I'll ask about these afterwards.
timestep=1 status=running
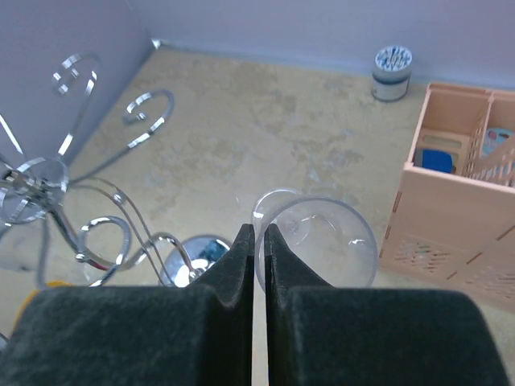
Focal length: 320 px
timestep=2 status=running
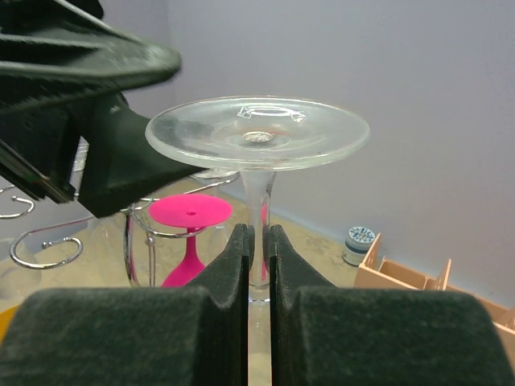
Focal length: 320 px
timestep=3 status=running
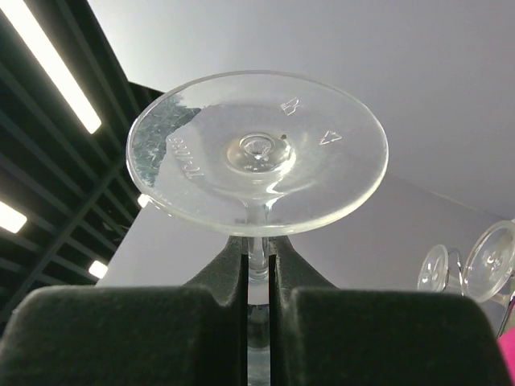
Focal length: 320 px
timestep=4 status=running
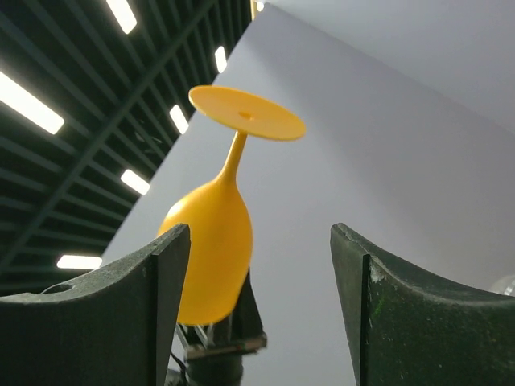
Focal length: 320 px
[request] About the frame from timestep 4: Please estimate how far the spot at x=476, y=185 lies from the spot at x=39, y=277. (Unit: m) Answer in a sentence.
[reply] From the spot at x=476, y=185 to the spot at x=39, y=277 it is 2.872 m.
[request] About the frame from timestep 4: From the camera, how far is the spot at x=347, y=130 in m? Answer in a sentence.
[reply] The z-distance from the camera to the spot at x=347, y=130 is 0.760 m.
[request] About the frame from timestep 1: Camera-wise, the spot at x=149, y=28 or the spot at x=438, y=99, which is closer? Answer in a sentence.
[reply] Of the two, the spot at x=149, y=28 and the spot at x=438, y=99, the one nearest the camera is the spot at x=438, y=99.
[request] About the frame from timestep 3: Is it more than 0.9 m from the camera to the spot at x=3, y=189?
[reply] yes
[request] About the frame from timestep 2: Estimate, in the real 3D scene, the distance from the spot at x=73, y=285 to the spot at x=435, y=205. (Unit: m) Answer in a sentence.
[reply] From the spot at x=73, y=285 to the spot at x=435, y=205 it is 0.766 m.
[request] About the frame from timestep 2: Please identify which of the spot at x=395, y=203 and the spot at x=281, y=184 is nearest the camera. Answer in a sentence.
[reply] When the spot at x=395, y=203 and the spot at x=281, y=184 are compared by distance to the camera, the closer is the spot at x=395, y=203.
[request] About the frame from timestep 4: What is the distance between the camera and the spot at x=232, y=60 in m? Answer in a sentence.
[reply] From where the picture was taken, the spot at x=232, y=60 is about 0.808 m away.
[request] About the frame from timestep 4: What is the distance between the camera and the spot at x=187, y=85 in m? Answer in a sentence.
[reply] The camera's distance to the spot at x=187, y=85 comes out to 2.881 m.
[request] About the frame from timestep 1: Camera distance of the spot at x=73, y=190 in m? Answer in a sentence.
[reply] From the lens, the spot at x=73, y=190 is about 0.669 m away.
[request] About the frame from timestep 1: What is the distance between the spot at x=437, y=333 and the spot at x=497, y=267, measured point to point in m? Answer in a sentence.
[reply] The straight-line distance between the spot at x=437, y=333 and the spot at x=497, y=267 is 0.334 m.
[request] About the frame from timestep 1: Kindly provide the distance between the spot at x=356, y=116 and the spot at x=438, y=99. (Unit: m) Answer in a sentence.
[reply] The Euclidean distance from the spot at x=356, y=116 to the spot at x=438, y=99 measures 0.143 m.
